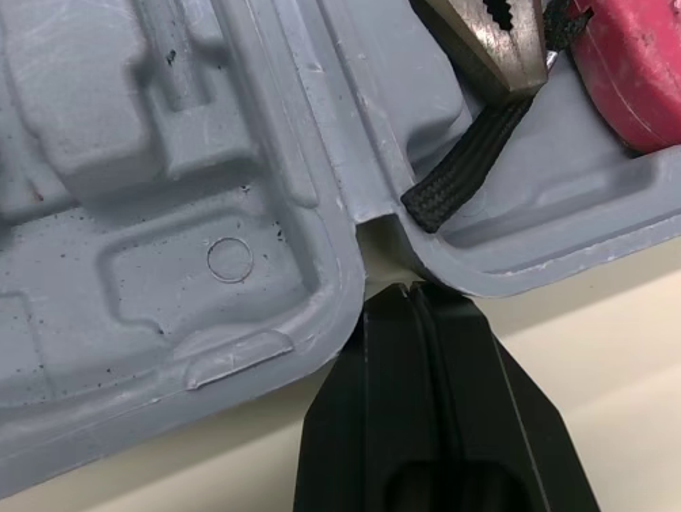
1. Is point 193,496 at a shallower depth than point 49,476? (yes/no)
No
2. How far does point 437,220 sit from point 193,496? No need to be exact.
3 in
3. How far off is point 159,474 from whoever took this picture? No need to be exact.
4 in
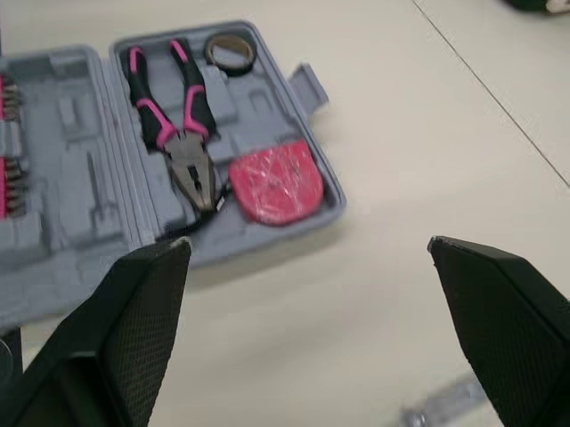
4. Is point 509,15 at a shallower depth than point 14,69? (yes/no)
No
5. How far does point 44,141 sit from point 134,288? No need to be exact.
9 in
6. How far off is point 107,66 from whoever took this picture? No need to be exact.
10 in
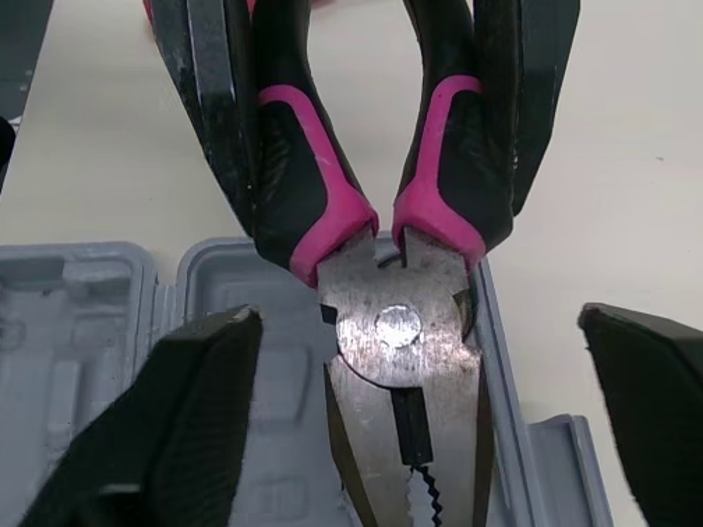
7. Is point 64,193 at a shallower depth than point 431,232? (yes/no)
No
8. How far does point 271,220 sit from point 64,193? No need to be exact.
7 in
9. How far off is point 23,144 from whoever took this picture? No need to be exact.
10 in
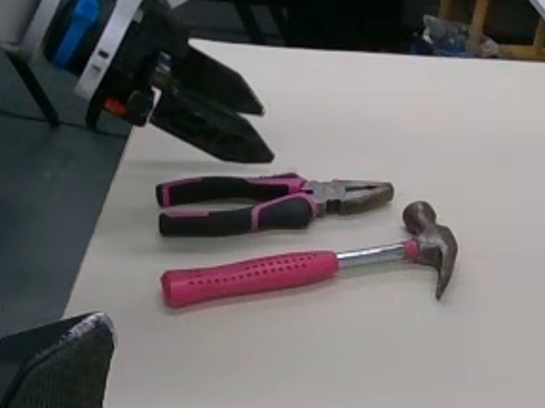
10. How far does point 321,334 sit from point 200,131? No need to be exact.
6 in
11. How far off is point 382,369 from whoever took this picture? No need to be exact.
15 in
